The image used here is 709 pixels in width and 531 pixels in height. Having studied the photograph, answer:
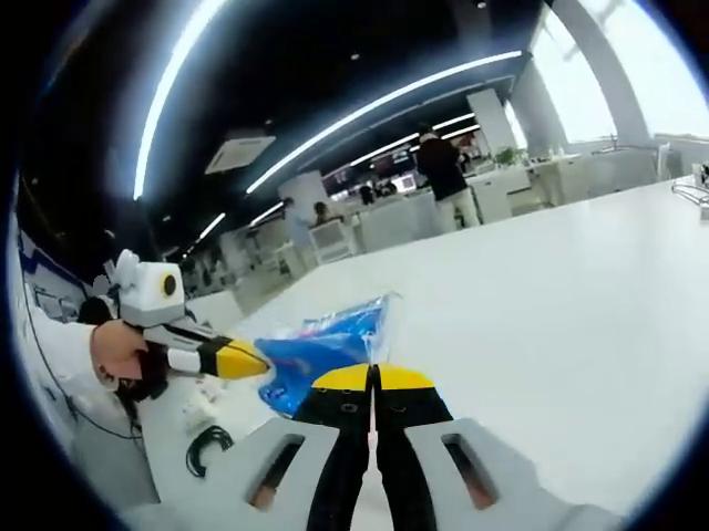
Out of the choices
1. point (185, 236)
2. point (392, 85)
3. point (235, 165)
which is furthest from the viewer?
point (185, 236)

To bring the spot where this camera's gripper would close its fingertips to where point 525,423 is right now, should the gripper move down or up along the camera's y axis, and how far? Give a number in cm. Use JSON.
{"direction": "down", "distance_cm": 11.5}

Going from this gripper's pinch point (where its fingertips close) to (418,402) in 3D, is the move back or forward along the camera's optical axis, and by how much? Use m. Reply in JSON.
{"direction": "back", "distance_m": 0.059}

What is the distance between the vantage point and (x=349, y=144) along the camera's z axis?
503.2 cm

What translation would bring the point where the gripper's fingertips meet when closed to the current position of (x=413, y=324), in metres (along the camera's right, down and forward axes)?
(0.076, 0.074, 0.305)

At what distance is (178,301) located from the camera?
194mm

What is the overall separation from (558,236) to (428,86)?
4614 millimetres

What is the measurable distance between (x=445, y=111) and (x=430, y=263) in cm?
532.9

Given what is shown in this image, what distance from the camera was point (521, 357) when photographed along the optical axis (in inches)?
9.43

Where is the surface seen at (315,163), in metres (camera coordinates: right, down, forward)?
(-1.310, -2.349, 5.386)

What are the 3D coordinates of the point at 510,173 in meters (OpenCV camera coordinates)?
(1.852, -1.105, 2.511)

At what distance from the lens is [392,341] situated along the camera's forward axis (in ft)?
1.34

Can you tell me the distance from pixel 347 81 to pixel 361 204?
1.98m

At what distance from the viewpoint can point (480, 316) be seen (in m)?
0.36

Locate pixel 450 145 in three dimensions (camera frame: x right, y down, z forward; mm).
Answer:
(939, -1284, 2344)

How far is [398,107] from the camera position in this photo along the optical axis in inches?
166.29

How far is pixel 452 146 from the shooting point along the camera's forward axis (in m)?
2.34

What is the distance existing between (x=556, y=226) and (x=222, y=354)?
2.634ft

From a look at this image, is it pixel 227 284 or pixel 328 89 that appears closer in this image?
pixel 328 89

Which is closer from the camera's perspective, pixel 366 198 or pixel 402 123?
pixel 366 198

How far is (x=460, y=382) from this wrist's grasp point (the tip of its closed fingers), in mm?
199

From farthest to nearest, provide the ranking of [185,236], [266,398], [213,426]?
1. [185,236]
2. [213,426]
3. [266,398]

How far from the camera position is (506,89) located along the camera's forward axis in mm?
3924

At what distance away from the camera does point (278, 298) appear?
3.330 feet

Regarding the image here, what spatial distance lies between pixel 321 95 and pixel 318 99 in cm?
8.5

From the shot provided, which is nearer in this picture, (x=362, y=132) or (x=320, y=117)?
(x=320, y=117)

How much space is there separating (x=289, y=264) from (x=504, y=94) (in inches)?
263.92
